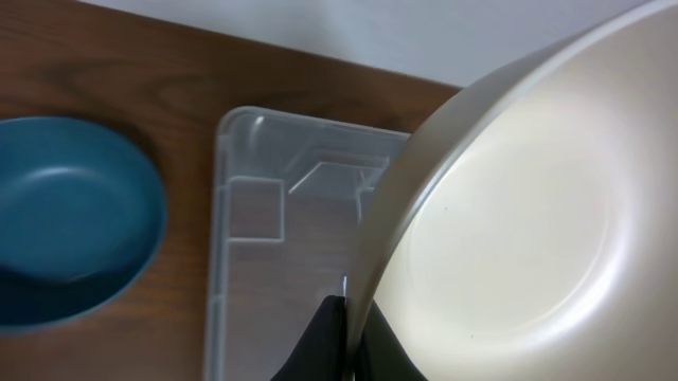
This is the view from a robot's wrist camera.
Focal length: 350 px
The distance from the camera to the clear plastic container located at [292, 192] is 0.425 meters.
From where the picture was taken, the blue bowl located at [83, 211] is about 0.322 meters away.
